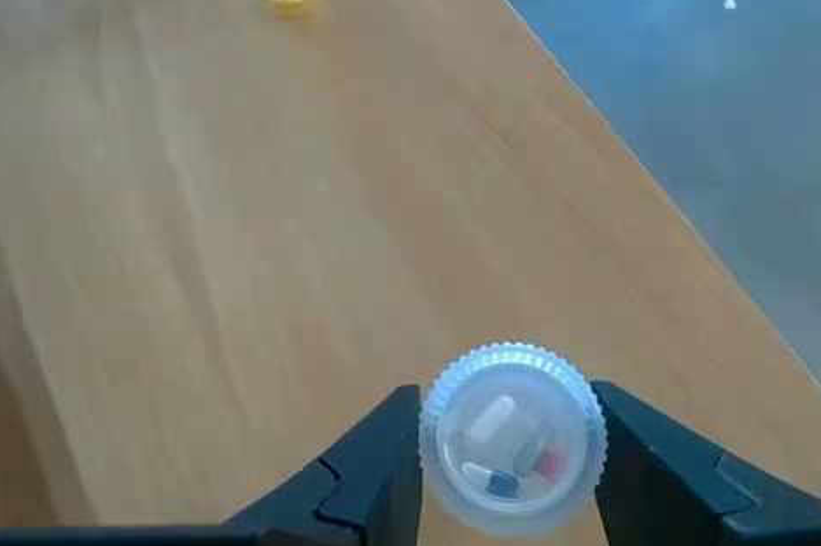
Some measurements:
Right now, the white cap is 0.017 metres from the gripper tips.
